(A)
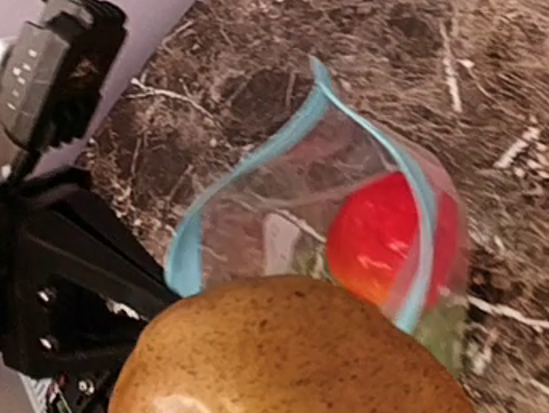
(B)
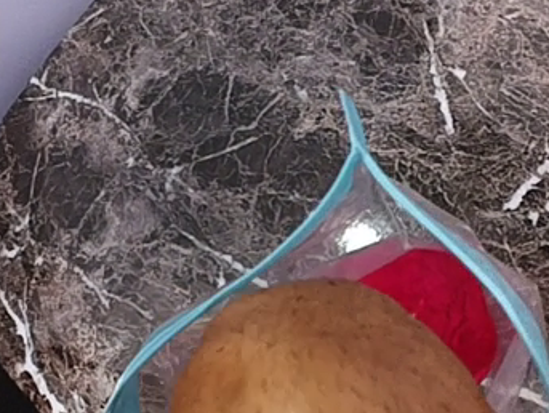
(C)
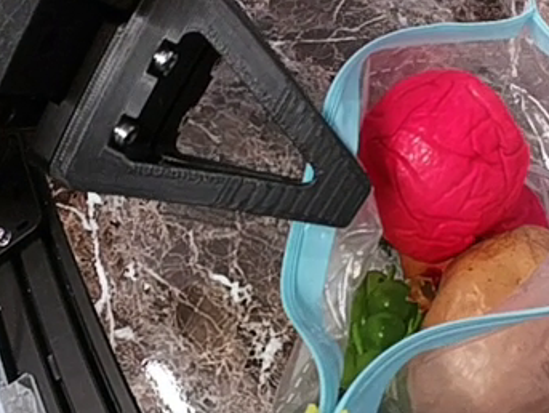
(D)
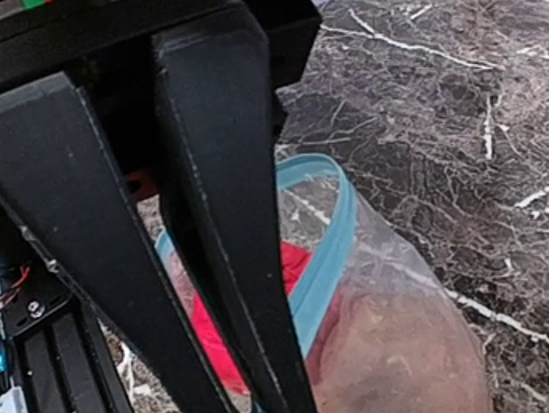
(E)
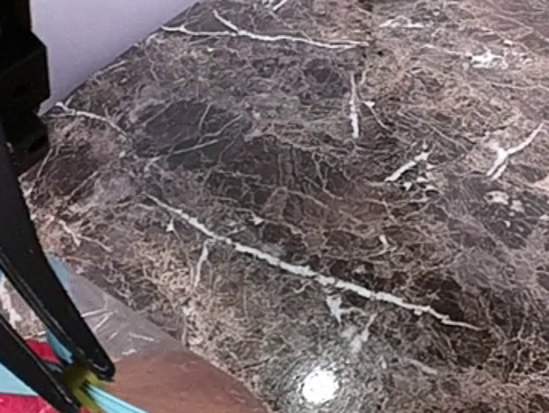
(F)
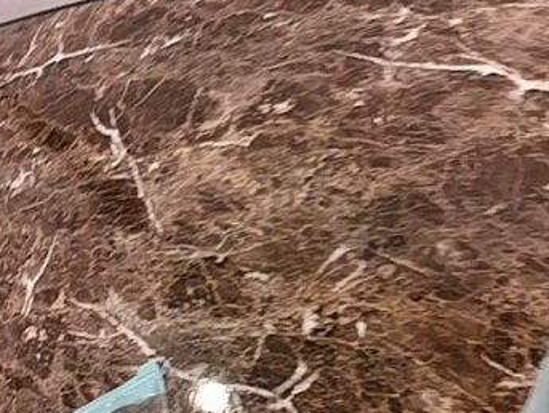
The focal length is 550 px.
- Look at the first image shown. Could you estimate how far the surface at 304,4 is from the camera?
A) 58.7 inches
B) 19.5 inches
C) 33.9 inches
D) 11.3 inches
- B
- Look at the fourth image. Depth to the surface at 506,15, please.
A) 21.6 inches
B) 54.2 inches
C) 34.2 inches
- A
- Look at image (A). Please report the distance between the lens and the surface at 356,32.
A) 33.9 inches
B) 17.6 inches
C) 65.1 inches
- B
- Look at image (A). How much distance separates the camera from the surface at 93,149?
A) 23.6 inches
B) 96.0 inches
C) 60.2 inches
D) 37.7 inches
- A
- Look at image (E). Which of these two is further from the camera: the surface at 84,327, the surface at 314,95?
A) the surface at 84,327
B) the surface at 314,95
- B
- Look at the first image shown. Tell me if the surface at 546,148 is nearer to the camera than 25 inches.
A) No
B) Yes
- B
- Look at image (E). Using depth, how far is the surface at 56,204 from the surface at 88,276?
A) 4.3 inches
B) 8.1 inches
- A
